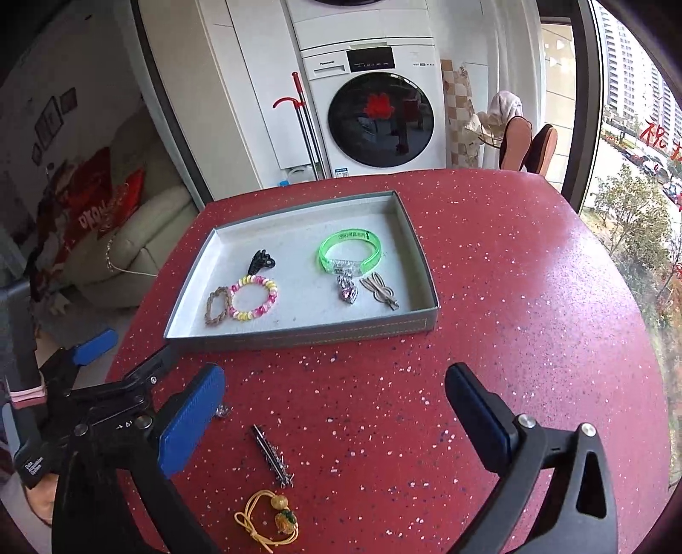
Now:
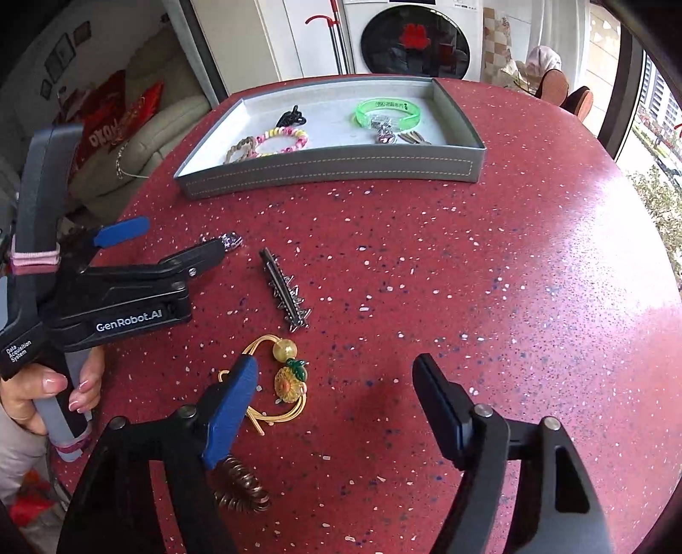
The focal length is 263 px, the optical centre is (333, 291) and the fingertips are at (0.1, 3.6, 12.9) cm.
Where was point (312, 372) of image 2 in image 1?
[301, 515]
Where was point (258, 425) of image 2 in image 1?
[267, 547]
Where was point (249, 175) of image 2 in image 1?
[230, 343]
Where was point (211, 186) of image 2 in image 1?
[198, 347]
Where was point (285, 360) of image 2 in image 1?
[280, 509]
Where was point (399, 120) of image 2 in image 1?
[360, 264]
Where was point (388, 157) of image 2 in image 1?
[347, 331]
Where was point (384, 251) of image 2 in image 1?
[347, 422]
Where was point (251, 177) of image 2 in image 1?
[233, 344]
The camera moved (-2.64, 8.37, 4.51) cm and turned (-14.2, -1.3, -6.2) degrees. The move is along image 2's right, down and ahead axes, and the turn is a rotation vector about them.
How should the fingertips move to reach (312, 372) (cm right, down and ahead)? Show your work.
In image 1: (301, 515)
Lens distortion: too large to triangulate
Depth by eye ≈ 14.3 cm
Right of the camera ≈ -1.2 cm
Down from the camera ≈ 4.6 cm
From the fingertips = (right, down, depth) − fingertips = (-1.2, 4.6, 14.3) − (0.1, 3.6, 12.9) = (-1.3, 1.0, 1.4) cm
Between the fingers? maybe
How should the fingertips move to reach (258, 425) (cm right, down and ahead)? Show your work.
In image 1: (267, 547)
Lens distortion: too large to triangulate
Depth by eye ≈ 12.5 cm
Right of the camera ≈ -4.1 cm
Down from the camera ≈ 7.3 cm
From the fingertips = (right, down, depth) − fingertips = (-4.1, 7.3, 12.5) − (0.1, 3.6, 12.9) = (-4.2, 3.7, -0.4) cm
Between the fingers? no
